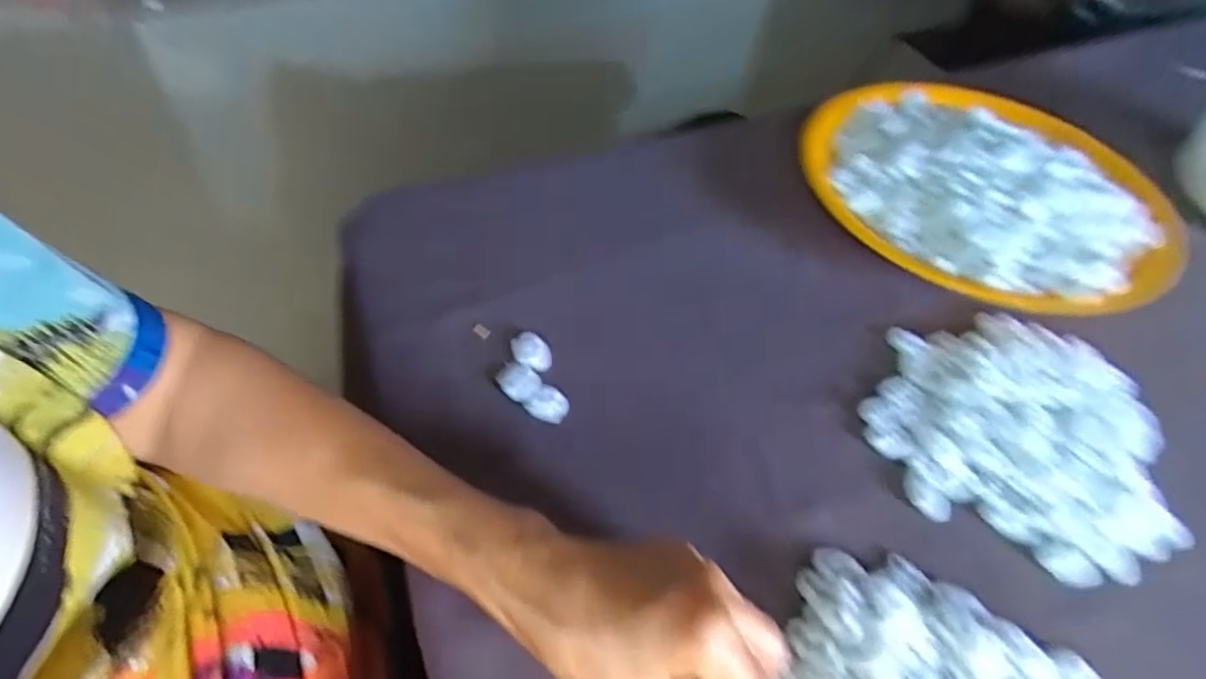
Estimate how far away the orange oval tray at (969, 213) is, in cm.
47.4
